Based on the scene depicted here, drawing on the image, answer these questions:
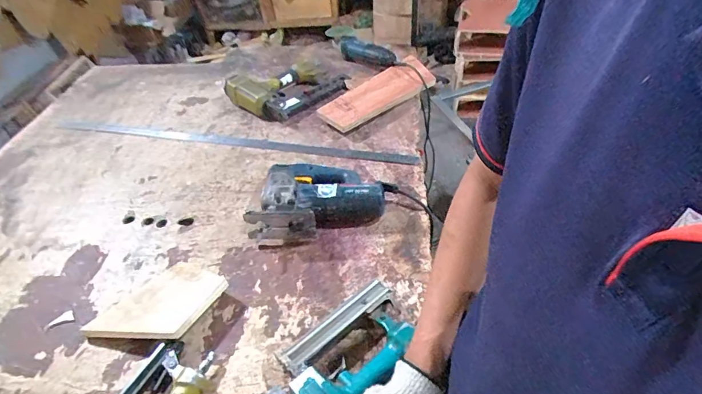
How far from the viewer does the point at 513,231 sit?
0.968 feet

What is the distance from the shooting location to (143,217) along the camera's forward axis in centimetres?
88.2

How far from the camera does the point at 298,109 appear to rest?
1079 millimetres

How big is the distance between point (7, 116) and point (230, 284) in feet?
5.32

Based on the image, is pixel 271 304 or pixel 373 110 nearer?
pixel 271 304

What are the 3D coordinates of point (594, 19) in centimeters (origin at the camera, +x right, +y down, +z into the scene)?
(13.9, -10.2, 23.5)

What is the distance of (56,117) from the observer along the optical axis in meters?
1.18

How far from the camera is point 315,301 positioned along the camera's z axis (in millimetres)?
705

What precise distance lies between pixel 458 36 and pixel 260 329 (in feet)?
5.71

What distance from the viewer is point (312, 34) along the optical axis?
2.74 m

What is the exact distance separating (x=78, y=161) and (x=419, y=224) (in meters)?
0.86

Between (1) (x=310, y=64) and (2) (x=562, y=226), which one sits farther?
(1) (x=310, y=64)

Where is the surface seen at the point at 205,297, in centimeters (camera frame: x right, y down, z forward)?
(-23.9, 16.5, 67.8)

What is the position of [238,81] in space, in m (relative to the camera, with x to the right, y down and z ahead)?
(-0.300, -0.308, 1.099)

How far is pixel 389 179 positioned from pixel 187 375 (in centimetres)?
52.7

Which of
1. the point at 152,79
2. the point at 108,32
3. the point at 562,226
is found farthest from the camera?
the point at 108,32

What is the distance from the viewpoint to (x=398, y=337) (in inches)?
23.83

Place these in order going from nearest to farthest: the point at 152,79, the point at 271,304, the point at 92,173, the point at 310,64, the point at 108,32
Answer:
1. the point at 271,304
2. the point at 92,173
3. the point at 310,64
4. the point at 152,79
5. the point at 108,32

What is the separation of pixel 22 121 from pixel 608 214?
7.257 ft

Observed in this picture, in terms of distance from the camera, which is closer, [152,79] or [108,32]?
[152,79]

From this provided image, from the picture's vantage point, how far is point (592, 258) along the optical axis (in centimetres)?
23.7

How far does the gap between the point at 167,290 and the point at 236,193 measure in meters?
0.27

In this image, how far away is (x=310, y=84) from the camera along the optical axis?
1161 millimetres
